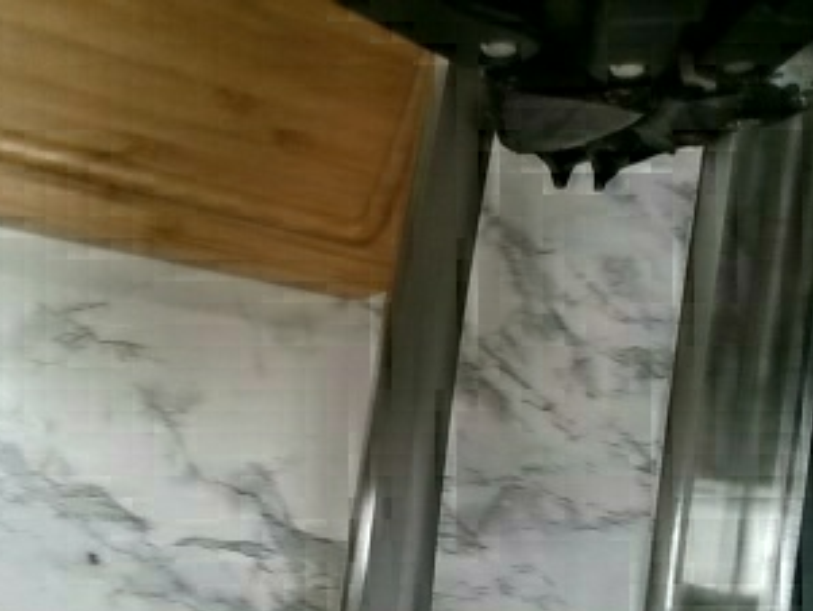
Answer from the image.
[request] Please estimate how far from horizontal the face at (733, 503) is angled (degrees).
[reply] 70
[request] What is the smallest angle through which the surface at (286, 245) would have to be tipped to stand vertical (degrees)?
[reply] 87
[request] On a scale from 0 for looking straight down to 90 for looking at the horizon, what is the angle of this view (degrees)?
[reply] 20
